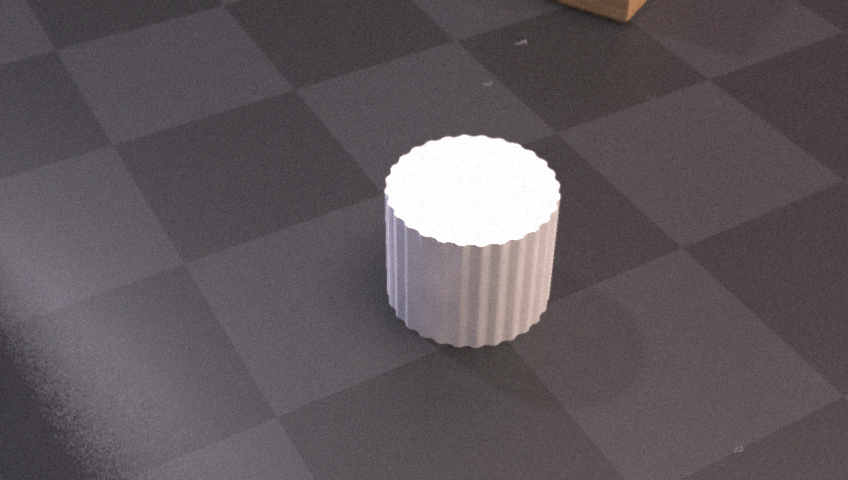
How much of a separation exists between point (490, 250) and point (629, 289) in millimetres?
43

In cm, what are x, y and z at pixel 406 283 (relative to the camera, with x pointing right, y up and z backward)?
(-0.3, -0.8, -22.3)

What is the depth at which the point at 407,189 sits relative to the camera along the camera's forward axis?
0.221 m

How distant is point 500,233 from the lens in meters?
0.212

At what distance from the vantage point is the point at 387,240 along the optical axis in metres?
0.228

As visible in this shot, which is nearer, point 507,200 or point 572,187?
point 507,200

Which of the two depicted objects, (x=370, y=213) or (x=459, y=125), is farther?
(x=459, y=125)

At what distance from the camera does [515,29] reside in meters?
0.316

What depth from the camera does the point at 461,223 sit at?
0.214 meters

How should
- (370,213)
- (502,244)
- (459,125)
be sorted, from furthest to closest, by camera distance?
(459,125), (370,213), (502,244)

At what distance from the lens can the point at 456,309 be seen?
220mm

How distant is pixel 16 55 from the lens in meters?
0.305

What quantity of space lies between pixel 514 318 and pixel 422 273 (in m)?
0.021

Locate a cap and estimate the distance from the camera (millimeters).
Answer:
(470, 239), 210 millimeters

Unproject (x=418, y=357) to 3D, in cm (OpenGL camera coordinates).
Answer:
(-0.1, -2.3, -22.5)

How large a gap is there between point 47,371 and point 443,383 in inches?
3.01

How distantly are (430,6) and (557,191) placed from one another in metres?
0.121

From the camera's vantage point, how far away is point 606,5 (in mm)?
317
